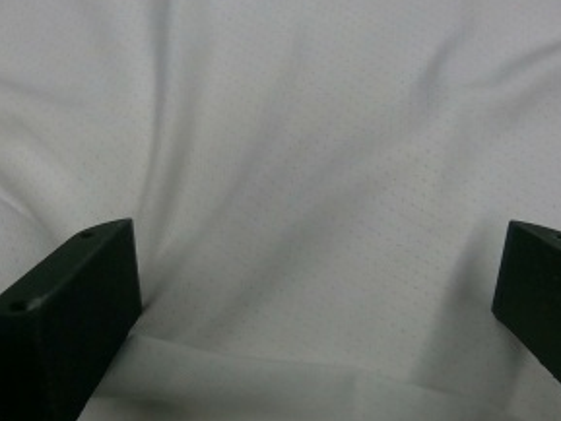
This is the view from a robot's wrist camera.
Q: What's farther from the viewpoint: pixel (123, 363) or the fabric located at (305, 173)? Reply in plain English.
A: The fabric located at (305, 173) is further away.
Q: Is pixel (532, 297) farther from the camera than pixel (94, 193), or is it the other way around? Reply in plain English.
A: Pixel (94, 193).
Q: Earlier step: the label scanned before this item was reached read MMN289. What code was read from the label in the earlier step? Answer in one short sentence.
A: The label scanned earlier read MMN289.
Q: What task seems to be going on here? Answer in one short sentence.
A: The gripper seems to be handling or about to grasp a piece of cloth.
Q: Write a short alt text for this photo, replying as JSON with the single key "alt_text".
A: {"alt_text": "Close-up of pale, wrinkled fabric with dark gripper fingers at the left and right edges"}
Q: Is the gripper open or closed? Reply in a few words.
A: It is open.
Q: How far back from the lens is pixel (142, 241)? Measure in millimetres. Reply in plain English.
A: Depth: 135 mm.
